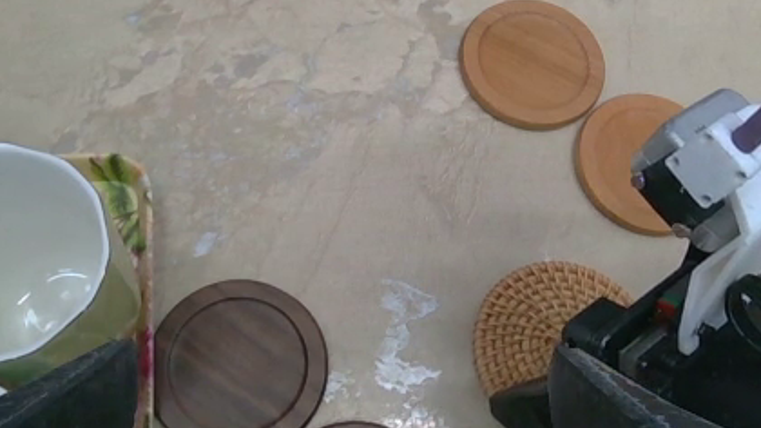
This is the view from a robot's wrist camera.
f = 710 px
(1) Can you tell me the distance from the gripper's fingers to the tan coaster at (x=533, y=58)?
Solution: ~0.333 m
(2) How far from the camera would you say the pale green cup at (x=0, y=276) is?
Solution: ~0.326 m
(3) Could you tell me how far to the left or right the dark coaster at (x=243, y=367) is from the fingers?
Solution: 0.060 m left
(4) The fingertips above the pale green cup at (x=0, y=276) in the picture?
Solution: no
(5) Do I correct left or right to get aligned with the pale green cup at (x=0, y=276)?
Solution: left
